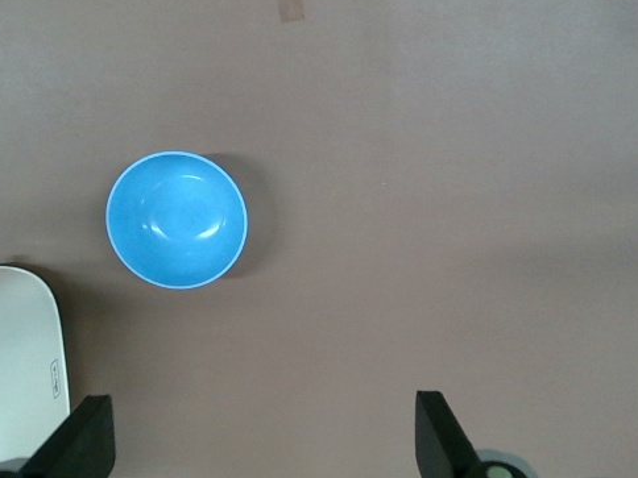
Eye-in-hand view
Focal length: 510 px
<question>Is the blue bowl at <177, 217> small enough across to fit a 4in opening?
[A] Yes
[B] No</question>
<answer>B</answer>
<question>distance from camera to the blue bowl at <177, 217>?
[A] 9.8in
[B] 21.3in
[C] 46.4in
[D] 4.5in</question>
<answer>B</answer>
